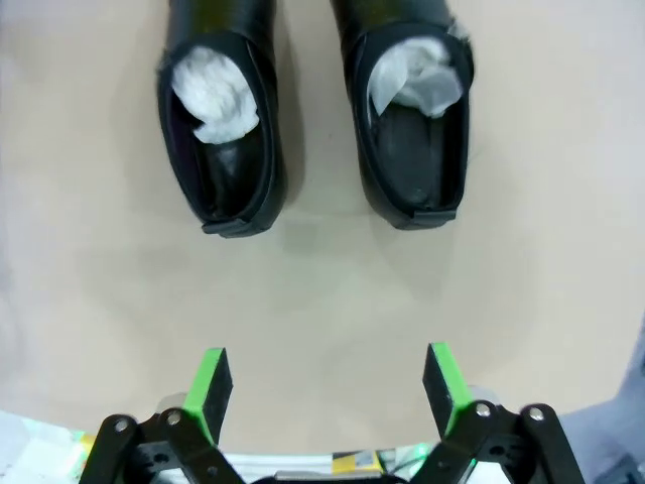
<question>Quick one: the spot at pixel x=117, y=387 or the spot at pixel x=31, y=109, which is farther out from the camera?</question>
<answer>spot at pixel x=117, y=387</answer>
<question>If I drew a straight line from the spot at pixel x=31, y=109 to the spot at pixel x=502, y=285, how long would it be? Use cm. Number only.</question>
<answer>49.7</answer>
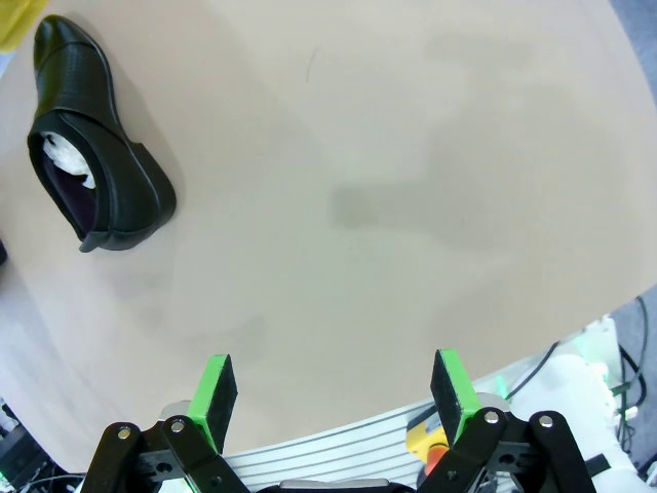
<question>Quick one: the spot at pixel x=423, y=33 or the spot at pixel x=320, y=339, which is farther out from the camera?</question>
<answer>spot at pixel x=320, y=339</answer>
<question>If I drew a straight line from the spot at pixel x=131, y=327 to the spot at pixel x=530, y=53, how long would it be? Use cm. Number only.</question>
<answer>47.3</answer>
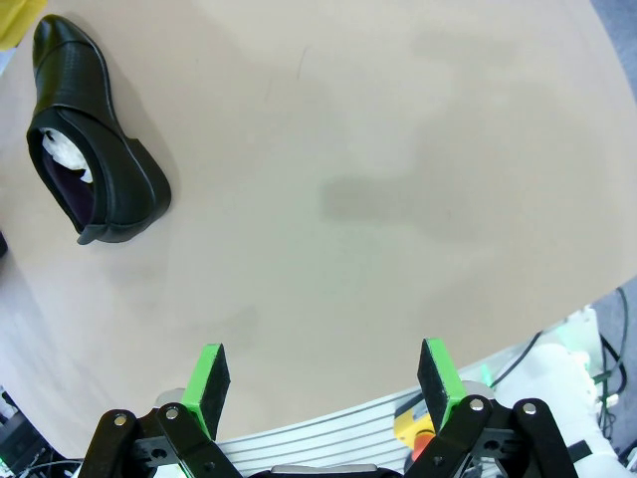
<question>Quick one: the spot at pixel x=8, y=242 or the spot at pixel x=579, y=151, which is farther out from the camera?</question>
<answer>spot at pixel x=8, y=242</answer>
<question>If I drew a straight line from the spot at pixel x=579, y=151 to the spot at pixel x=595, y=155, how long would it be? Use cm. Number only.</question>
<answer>1.8</answer>
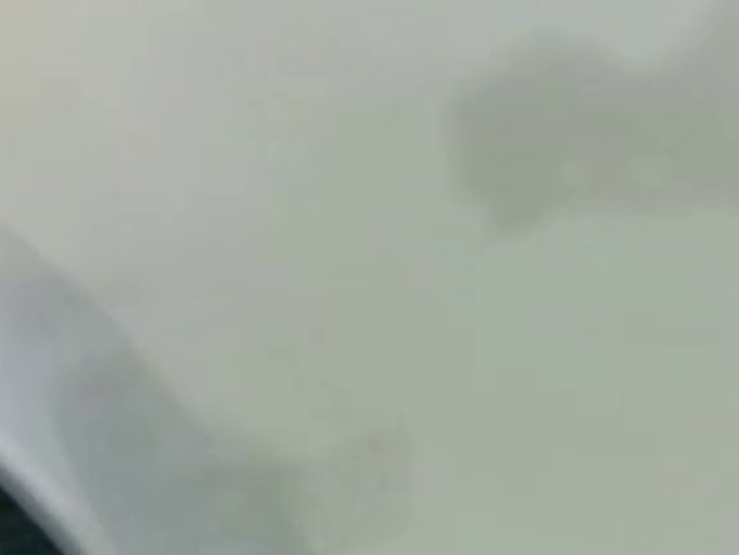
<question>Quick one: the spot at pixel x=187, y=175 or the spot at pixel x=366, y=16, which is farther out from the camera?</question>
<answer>spot at pixel x=187, y=175</answer>
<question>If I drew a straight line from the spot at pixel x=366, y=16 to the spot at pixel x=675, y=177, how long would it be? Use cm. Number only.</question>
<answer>9.4</answer>
